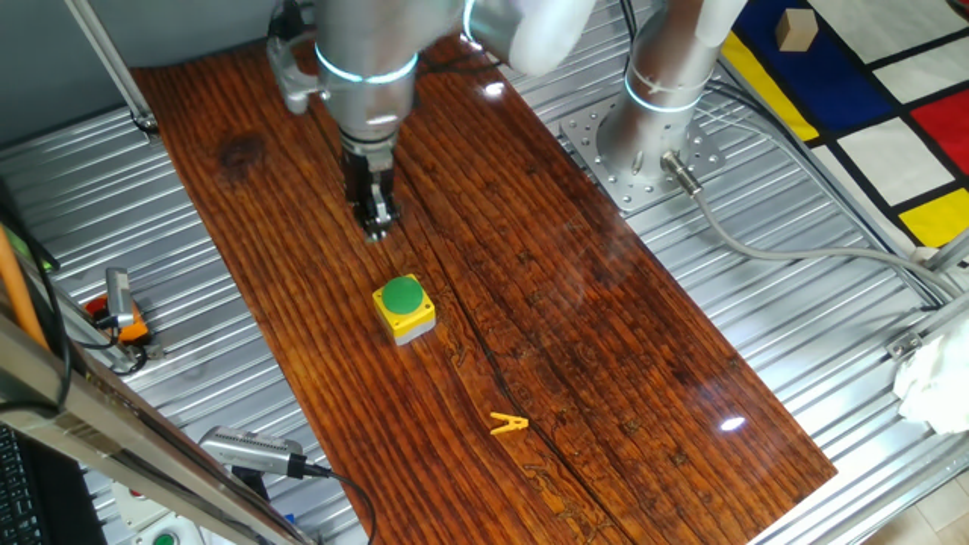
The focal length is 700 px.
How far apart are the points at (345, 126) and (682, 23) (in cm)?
49.4
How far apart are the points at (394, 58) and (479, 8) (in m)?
0.09
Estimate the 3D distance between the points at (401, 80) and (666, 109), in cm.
52.7
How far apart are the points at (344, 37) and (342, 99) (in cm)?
8.0
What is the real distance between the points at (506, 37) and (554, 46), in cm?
4.7
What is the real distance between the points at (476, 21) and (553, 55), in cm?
7.9
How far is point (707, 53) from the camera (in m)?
0.98
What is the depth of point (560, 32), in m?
0.64
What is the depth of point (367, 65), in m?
0.66
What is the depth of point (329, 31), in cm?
63.7
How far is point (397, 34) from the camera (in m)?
0.64
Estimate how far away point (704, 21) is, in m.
0.91
